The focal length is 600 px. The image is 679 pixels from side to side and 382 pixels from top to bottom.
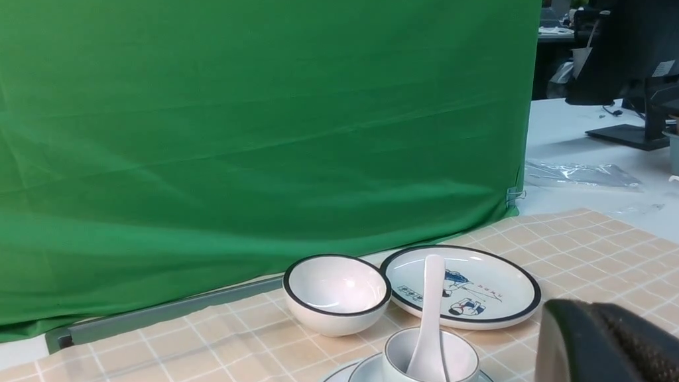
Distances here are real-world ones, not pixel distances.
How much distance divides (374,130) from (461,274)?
21.6cm

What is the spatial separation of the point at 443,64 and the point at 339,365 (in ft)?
1.379

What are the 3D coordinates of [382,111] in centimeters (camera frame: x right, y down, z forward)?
(5.5, -10.3, 76.6)

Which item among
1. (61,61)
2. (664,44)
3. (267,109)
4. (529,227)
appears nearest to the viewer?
(61,61)

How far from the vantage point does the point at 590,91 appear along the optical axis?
1.397 meters

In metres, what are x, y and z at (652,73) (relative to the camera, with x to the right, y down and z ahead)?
(0.770, -0.290, 1.454)

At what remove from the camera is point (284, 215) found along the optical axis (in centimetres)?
73.9

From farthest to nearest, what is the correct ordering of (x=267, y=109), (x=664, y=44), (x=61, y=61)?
1. (x=664, y=44)
2. (x=267, y=109)
3. (x=61, y=61)

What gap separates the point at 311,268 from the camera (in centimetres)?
65.6

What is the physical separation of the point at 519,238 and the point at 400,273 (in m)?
0.240

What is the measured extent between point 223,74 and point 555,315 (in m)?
0.580

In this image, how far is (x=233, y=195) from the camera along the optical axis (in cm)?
69.4

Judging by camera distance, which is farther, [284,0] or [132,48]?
[284,0]

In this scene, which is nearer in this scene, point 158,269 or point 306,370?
point 306,370

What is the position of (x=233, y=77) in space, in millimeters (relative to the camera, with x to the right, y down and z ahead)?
(-114, -122, 651)

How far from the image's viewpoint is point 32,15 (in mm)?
536

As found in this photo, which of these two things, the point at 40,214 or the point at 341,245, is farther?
the point at 341,245

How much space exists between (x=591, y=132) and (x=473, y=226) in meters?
0.793

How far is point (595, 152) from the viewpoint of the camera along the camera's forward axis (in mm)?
1380

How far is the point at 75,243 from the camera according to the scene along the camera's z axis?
24.12 inches

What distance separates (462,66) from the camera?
81.1 cm

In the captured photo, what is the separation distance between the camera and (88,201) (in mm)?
613

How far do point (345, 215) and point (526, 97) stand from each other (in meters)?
0.344
